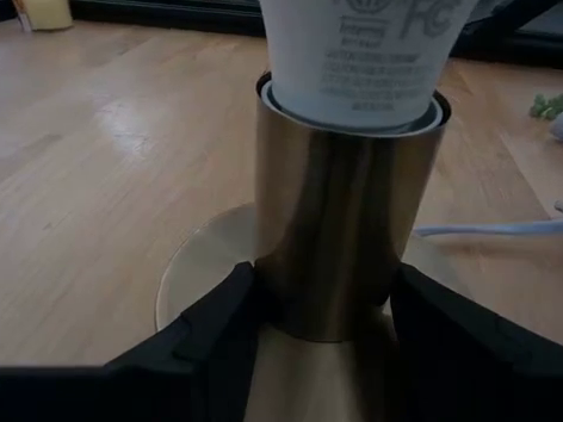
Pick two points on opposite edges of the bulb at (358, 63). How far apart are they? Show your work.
True size ≈ 3.0 cm
Edges: (270, 63), (444, 63)
Size in pixels = 444 - 270 = 174 px
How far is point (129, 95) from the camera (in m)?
0.269
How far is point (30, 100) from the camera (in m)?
0.253
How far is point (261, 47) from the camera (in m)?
0.379
